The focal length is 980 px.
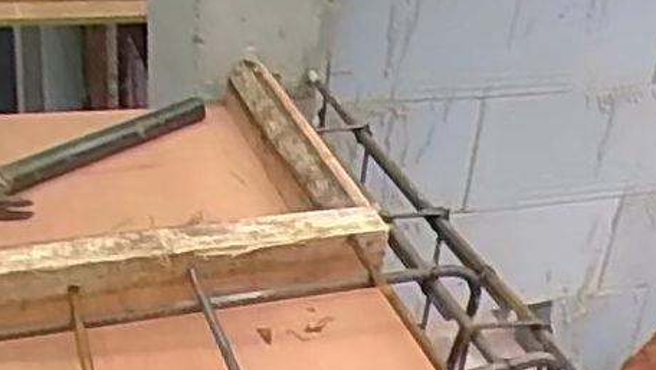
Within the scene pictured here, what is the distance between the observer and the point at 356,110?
5.057ft

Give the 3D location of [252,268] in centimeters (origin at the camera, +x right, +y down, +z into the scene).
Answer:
(-6.2, 6.9, 81.9)

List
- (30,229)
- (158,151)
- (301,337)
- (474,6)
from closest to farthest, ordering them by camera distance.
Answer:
(301,337), (30,229), (158,151), (474,6)

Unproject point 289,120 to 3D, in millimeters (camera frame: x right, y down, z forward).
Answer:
(-40, -69, 1046)

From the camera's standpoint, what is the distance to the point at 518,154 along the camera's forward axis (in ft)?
5.41

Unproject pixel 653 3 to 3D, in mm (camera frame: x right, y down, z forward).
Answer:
(531, -296, 1586)

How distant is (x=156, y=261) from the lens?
0.79m

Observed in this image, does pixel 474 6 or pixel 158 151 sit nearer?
pixel 158 151

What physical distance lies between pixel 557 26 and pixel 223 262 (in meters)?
0.93

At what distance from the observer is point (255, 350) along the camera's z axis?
782mm

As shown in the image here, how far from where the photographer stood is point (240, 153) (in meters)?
1.10

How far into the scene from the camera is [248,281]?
82.2cm

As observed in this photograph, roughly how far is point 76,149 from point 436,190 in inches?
28.97

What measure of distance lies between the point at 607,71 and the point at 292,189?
2.722 ft

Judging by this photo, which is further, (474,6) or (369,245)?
(474,6)

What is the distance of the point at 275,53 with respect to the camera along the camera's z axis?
123.5cm

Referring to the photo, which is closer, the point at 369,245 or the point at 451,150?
the point at 369,245

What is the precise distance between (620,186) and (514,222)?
218 millimetres

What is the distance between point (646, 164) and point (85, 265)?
1258 millimetres

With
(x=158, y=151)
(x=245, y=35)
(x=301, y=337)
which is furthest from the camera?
(x=245, y=35)

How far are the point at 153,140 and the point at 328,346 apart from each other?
40.2cm

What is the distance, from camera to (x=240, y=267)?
0.81 metres

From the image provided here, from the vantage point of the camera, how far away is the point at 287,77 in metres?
1.25
